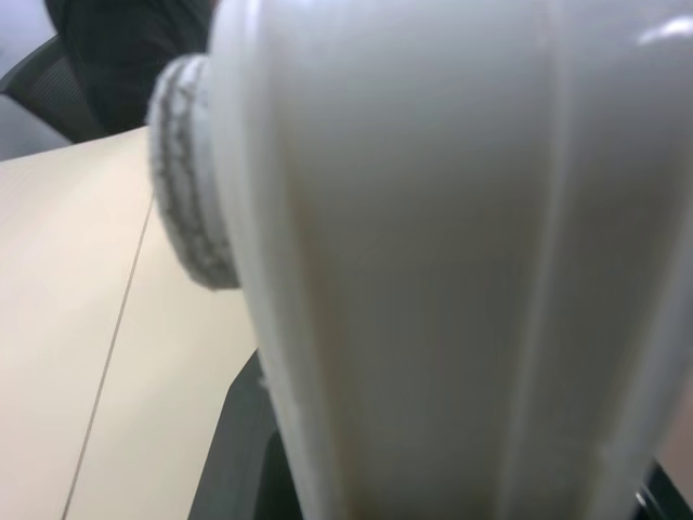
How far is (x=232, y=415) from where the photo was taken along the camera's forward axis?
6.6 cm

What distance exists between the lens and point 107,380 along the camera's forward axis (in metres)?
0.336

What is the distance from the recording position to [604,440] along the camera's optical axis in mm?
59

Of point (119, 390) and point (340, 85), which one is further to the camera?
point (119, 390)

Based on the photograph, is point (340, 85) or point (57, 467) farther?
point (57, 467)

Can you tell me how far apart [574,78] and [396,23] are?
19 mm

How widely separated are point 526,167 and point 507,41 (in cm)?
1.3

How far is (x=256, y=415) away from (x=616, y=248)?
54 mm

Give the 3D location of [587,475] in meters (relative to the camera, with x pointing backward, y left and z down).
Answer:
(-0.061, -0.035, 0.031)

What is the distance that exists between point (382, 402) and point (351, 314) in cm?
1.3

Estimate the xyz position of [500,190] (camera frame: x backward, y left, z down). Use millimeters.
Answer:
(-46, -17, -8)

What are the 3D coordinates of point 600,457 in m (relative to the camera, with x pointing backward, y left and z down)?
(-0.060, -0.036, 0.028)

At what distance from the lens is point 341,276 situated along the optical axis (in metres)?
0.050

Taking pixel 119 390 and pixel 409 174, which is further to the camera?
pixel 119 390

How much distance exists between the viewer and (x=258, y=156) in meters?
0.046

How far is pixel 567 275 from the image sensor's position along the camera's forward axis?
0.050 m

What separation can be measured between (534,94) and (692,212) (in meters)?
0.026

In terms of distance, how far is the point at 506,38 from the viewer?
45mm

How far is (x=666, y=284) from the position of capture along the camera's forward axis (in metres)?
0.050

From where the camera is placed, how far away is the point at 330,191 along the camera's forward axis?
1.84 inches

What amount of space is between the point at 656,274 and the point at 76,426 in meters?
0.377
